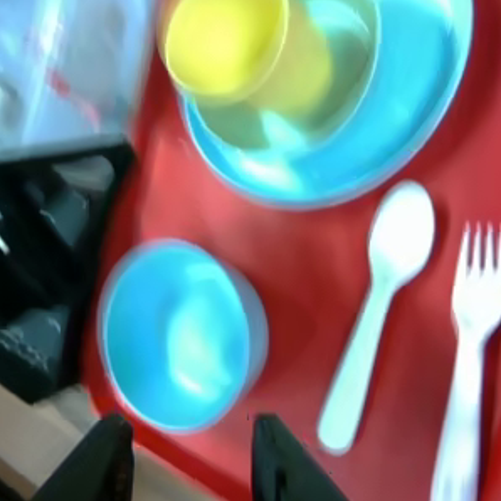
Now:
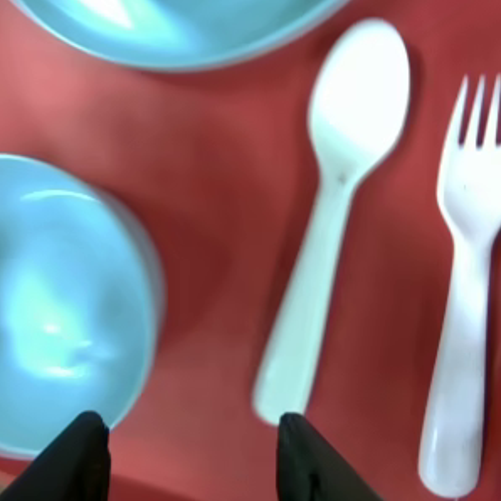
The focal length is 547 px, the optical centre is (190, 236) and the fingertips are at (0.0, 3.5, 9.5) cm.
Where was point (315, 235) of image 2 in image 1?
[365, 319]
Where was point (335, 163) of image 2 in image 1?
[381, 274]
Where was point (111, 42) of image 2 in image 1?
[255, 184]
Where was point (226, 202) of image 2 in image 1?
[314, 291]
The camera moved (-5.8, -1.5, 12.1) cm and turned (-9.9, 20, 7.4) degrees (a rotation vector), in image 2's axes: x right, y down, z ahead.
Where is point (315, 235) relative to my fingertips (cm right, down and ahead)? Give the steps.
Same point in image 1: (365, 319)
Lens distortion: small
With the camera's turn undone = (365, 319) rotated by (9.9, -20, -7.4) degrees = (171, 212)
Shift in x = 171 - 315 = -144 px
Pixels from centre = 171 - 190 = -19 px
Depth = (focal length · move right - pixels from centre · move ahead) / shift = (547 · (-5.8) - (-19) · 12.1) / (-144) = (-3172.6 - (-229.9)) / (-144) = -2942.7 / (-144) = 20.4 cm
Right of the camera = (x - centre x) · depth / focal length = (315 - 190) · 20.4 / 547 = 4.7 cm
Down from the camera = (y - centre y) · depth / focal length = (235 - 236) · 20.4 / 547 = 0.0 cm
From the fingertips = (right, down, depth) - fingertips = (4.7, 0.0, 20.4) - (0.0, 3.5, 9.5) = (4.7, -3.5, 10.9) cm
Would closing now pinch that exact spot? no
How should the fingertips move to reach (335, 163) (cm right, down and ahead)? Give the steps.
Same point in image 1: (381, 274)
Lens distortion: small
With the camera's turn undone = (381, 274) rotated by (9.9, -20, -7.4) degrees = (180, 167)
Shift in x = 180 - 335 = -155 px
Pixels from centre = 180 - 190 = -10 px
Depth = (focal length · move right - pixels from centre · move ahead) / shift = (547 · (-5.8) - (-10) · 12.1) / (-155) = (-3172.6 - (-121)) / (-155) = -3051.6 / (-155) = 19.7 cm
Right of the camera = (x - centre x) · depth / focal length = (335 - 190) · 19.7 / 547 = 5.2 cm
Down from the camera = (y - centre y) · depth / focal length = (163 - 236) · 19.7 / 547 = -2.6 cm
From the fingertips = (right, down, depth) - fingertips = (5.2, -2.6, 19.7) - (0.0, 3.5, 9.5) = (5.2, -6.1, 10.2) cm
Would closing now pinch that exact spot? no
